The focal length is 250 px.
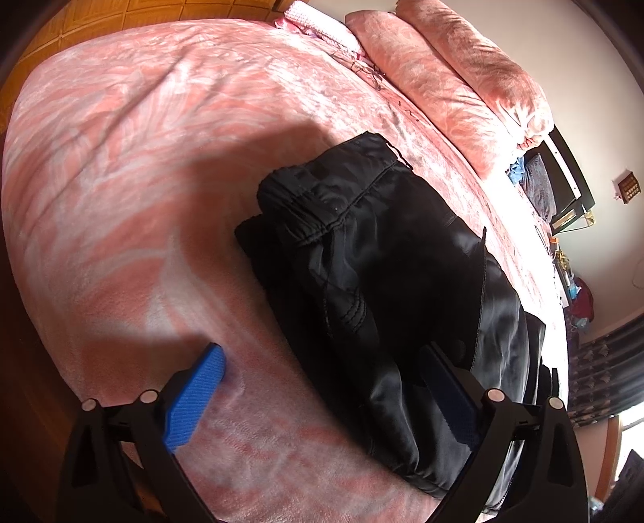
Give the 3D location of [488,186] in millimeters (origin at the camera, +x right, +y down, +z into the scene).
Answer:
(454, -237, 532)

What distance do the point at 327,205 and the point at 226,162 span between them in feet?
0.30

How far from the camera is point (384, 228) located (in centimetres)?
13.9

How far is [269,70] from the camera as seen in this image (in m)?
0.23

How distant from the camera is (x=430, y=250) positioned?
0.485 ft

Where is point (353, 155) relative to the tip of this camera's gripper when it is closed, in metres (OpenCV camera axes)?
(0.020, -0.110, 0.014)

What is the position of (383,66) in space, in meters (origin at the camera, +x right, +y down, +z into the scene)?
(0.167, -0.560, 0.474)

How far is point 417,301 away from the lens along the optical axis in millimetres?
129

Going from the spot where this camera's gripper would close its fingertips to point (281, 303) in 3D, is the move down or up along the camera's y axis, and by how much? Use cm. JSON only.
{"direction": "up", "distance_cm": 2.0}

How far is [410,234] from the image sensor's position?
0.15 metres

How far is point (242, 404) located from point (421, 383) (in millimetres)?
88

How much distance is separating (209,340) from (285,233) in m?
0.06

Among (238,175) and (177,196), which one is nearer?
(177,196)

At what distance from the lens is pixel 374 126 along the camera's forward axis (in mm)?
286

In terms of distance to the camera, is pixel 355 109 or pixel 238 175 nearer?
pixel 238 175

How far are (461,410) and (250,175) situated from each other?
173 mm

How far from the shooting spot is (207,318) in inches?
4.12

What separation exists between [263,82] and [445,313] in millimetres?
283

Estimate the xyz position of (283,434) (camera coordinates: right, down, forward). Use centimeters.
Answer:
(-1.8, 7.4, 9.6)

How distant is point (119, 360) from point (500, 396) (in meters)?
0.15

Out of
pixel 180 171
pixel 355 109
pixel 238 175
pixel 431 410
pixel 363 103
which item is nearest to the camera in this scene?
pixel 431 410

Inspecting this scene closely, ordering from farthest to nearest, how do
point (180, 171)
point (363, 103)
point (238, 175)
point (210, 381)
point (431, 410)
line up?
point (363, 103), point (238, 175), point (180, 171), point (431, 410), point (210, 381)

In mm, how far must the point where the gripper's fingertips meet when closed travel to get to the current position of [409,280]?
59

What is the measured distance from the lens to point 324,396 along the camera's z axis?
113 millimetres

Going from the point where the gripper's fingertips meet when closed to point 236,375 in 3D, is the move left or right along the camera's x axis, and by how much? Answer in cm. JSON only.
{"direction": "left", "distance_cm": 3.8}

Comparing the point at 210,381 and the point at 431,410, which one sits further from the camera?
the point at 431,410

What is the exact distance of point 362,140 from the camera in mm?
165
